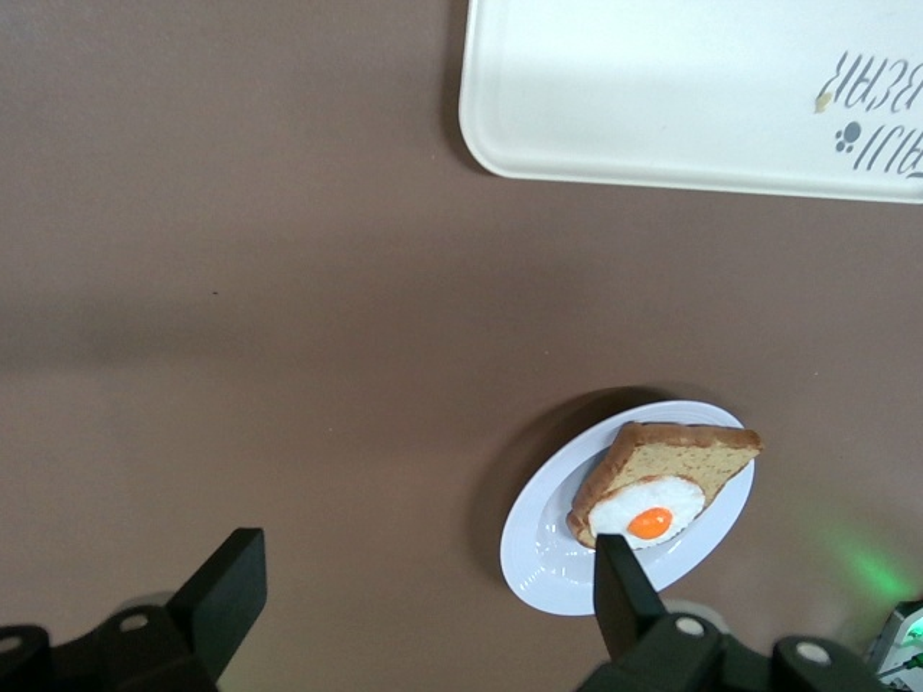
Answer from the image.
Q1. Is the end effector offset to the left relative to the plate seen at (545,565)?
A1. yes

Q2. Express, in the camera's frame, the shift needed to bring the egg slice seen at (649,511) to the location of the plate seen at (545,565): left/right, up/down, forward/back.
A2. 7.4cm to the left, then 5.2cm down, then 2.8cm forward

